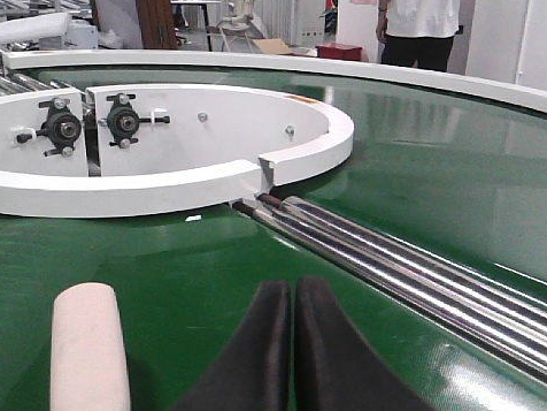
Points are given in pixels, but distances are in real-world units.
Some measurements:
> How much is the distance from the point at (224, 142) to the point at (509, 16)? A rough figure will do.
approximately 2821 mm
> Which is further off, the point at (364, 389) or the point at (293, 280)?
the point at (293, 280)
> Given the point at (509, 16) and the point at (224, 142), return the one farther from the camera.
the point at (509, 16)
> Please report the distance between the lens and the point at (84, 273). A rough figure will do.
approximately 506 mm
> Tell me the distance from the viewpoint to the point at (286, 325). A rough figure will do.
approximately 103 mm
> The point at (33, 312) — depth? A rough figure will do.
approximately 450 mm
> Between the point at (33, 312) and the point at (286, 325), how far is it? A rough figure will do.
approximately 398 mm
